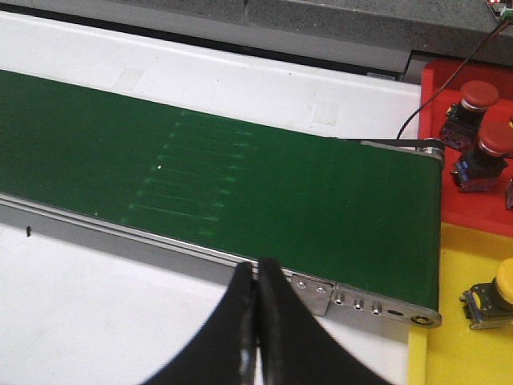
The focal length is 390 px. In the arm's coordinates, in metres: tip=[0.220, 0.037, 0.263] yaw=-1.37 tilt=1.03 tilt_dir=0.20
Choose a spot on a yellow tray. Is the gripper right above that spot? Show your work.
Yellow tray: pixel (453, 354)
Going straight down, the gripper lands: below the picture
Gap right in the picture ~ 0.160 m
Gap up in the picture ~ 0.049 m
Picture right, in the arm's axes = (cos(yaw), sin(yaw)) = (cos(-1.37), sin(-1.37)) = (0.199, -0.980)
Picture up, in the arm's axes = (-sin(yaw), cos(yaw)) = (0.980, 0.199)
Move = gap right * picture right + gap up * picture up = 0.160 * (0.199, -0.980) + 0.049 * (0.980, 0.199) = (0.080, -0.147) m
Target = tip + move = (0.220, 0.037) + (0.080, -0.147) = (0.300, -0.110) m
Length of the move = sqrt(0.080**2 + (-0.147)**2) = 0.167 m
Lined up (within 0.02 m)? 0.167 >= 0.02, so no
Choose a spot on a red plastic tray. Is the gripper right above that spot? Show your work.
Red plastic tray: pixel (478, 210)
Going straight down, the gripper lands: below the picture
Gap right in the picture ~ 0.228 m
Gap up in the picture ~ 0.190 m
Picture right, in the arm's axes = (cos(yaw), sin(yaw)) = (cos(-1.37), sin(-1.37)) = (0.199, -0.980)
Picture up, in the arm's axes = (-sin(yaw), cos(yaw)) = (0.980, 0.199)
Move = gap right * picture right + gap up * picture up = 0.228 * (0.199, -0.980) + 0.190 * (0.980, 0.199) = (0.232, -0.186) m
Target = tip + move = (0.220, 0.037) + (0.232, -0.186) = (0.452, -0.149) m
Length of the move = sqrt(0.232**2 + (-0.186)**2) = 0.297 m
Lined up (within 0.02 m)? 0.297 >= 0.02, so no
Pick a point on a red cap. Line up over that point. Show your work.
Red cap: pixel (479, 94)
Going straight down, the gripper lands: below the picture
Gap right in the picture ~ 0.230 m
Gap up in the picture ~ 0.282 m
Picture right, in the arm's axes = (cos(yaw), sin(yaw)) = (cos(-1.37), sin(-1.37)) = (0.199, -0.980)
Picture up, in the arm's axes = (-sin(yaw), cos(yaw)) = (0.980, 0.199)
Move = gap right * picture right + gap up * picture up = 0.230 * (0.199, -0.980) + 0.282 * (0.980, 0.199) = (0.322, -0.169) m
Target = tip + move = (0.220, 0.037) + (0.322, -0.169) = (0.542, -0.132) m
Length of the move = sqrt(0.322**2 + (-0.169)**2) = 0.364 m
Lined up to begin with (within 0.02 m)? 0.364 >= 0.02, so no
